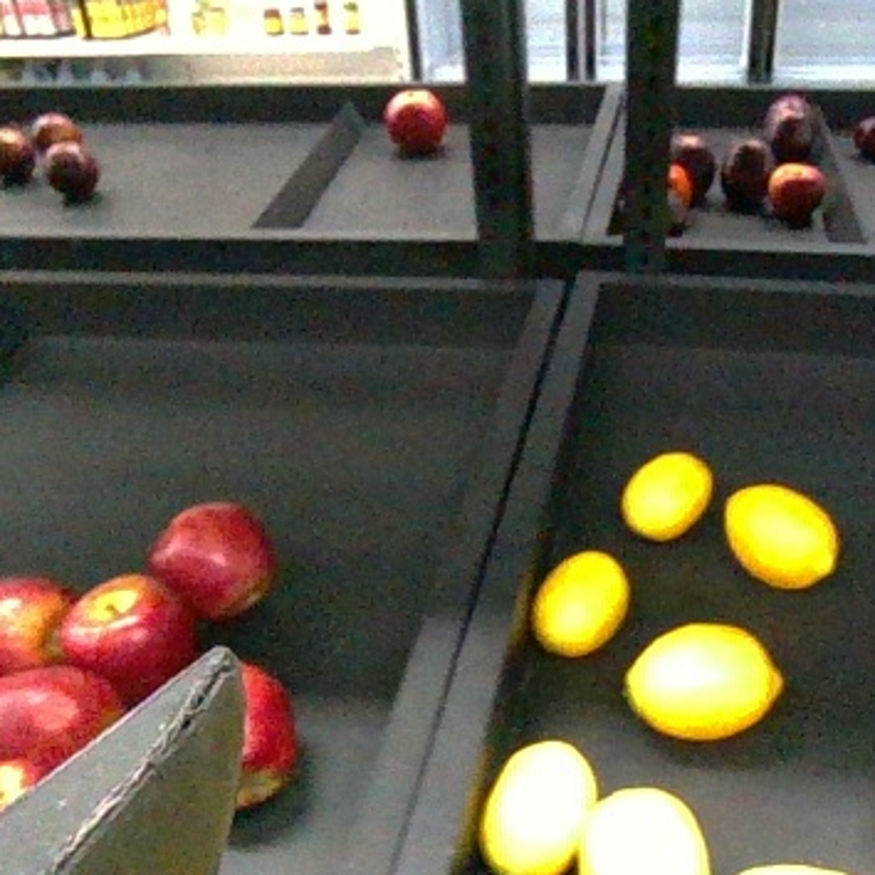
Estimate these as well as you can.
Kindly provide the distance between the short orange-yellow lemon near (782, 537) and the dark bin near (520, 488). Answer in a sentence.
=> I get 7.4 in.
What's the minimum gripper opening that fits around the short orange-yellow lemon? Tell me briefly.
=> 3.2 in
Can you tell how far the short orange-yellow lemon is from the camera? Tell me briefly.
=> Somewhere near 27.3 in.
